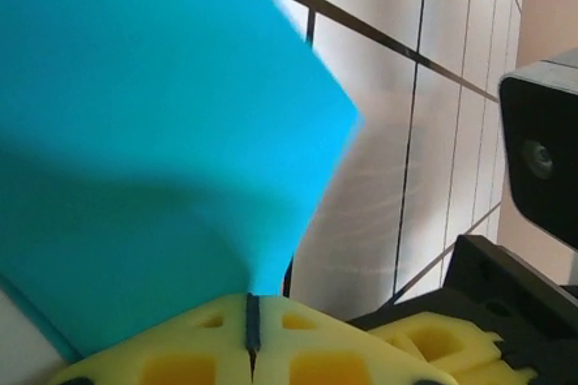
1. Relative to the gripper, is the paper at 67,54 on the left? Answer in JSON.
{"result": true}
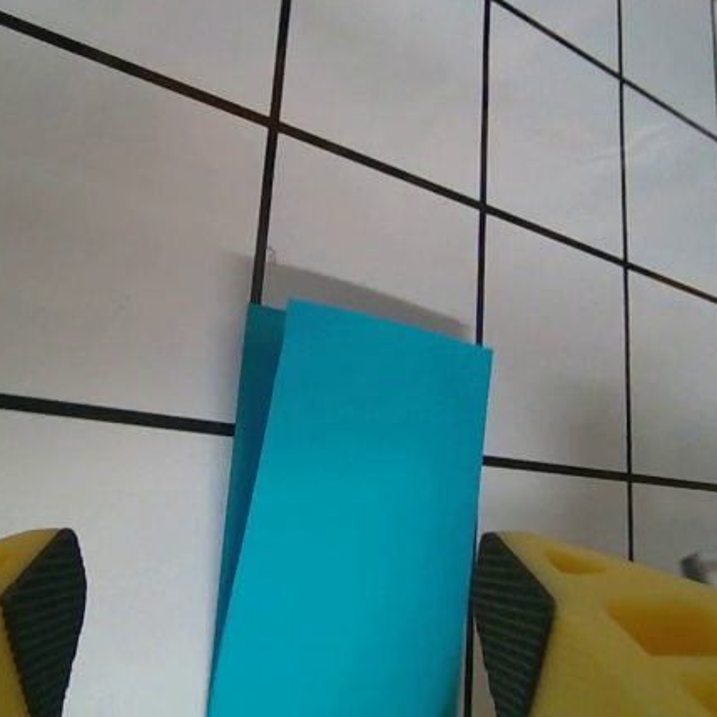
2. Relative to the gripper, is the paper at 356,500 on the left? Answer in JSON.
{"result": false}
